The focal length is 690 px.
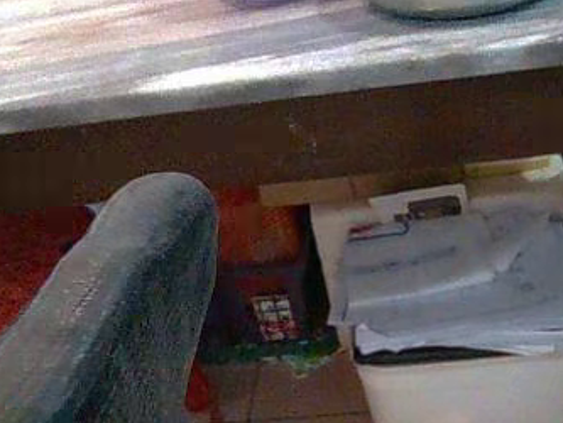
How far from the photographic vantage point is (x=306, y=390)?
3.827 ft

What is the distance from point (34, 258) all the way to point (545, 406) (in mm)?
665

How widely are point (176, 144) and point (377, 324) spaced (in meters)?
0.479

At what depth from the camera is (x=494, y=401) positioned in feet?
2.984

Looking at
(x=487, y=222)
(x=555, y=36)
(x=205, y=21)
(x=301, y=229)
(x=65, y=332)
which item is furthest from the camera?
(x=301, y=229)

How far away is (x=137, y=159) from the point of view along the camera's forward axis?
48.4cm

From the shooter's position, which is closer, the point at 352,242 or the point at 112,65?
the point at 112,65

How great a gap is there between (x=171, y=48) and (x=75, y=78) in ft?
0.209

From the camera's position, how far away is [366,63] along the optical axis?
38.9 centimetres

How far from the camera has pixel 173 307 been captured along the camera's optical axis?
0.086m

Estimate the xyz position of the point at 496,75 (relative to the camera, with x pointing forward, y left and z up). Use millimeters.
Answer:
(409, -132, 84)

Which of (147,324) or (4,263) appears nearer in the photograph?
(147,324)

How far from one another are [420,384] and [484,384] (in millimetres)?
84

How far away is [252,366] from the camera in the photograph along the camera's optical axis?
123.8 cm

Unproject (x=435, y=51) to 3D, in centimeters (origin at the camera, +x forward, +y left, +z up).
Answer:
(38.2, -8.8, 9.1)

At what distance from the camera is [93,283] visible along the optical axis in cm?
7.4

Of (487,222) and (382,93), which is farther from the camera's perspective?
(487,222)

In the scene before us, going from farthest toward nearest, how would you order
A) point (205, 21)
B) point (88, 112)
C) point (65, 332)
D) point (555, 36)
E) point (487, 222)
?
point (487, 222), point (205, 21), point (88, 112), point (555, 36), point (65, 332)

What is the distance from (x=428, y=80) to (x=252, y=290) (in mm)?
809

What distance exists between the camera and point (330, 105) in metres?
0.449

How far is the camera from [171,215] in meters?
0.088

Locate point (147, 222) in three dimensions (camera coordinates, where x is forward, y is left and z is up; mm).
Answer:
(85, 16, -1)

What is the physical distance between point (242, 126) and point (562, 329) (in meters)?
0.540
